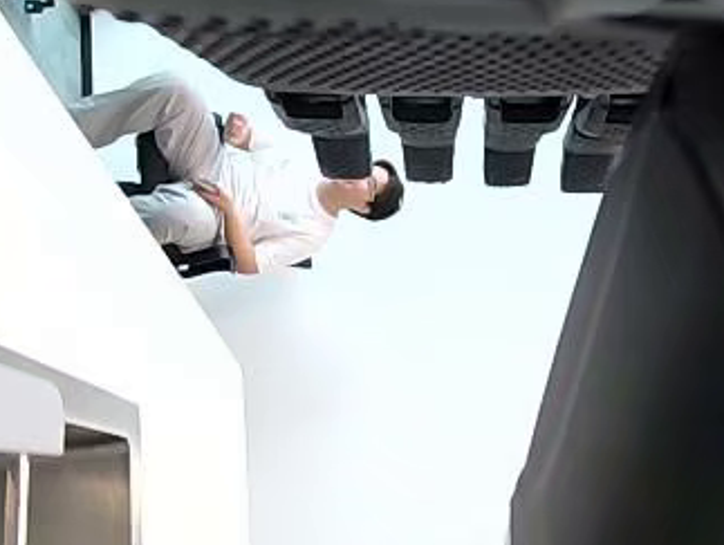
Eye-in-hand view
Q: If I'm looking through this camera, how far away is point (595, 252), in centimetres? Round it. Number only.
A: 6
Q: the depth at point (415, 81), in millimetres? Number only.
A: 85
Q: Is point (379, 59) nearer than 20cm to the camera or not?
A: yep
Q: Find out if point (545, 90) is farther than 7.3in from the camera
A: nope
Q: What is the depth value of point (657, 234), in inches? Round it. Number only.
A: 2
